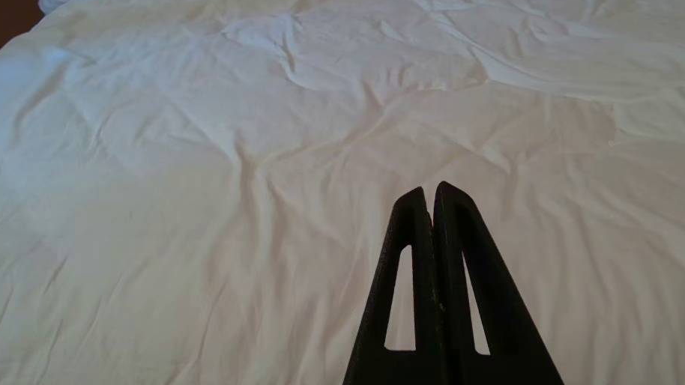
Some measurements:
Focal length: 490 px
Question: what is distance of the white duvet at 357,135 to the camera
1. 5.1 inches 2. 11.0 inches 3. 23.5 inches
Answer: 3. 23.5 inches

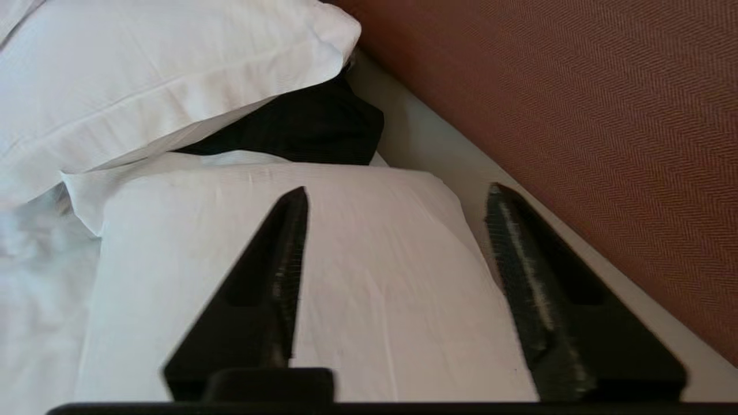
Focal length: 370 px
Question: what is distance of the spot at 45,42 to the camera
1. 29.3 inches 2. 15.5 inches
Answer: 2. 15.5 inches

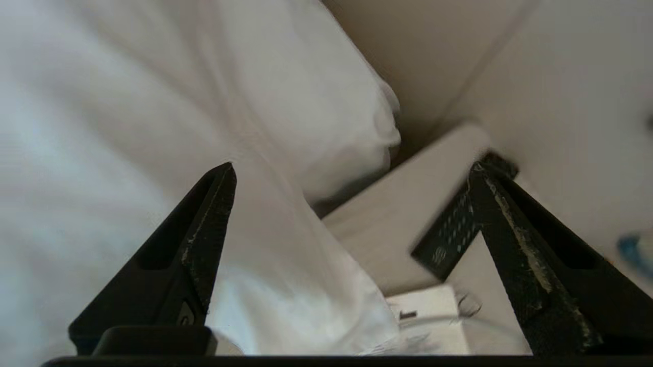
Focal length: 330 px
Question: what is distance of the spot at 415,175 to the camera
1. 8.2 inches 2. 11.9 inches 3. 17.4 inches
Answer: 3. 17.4 inches

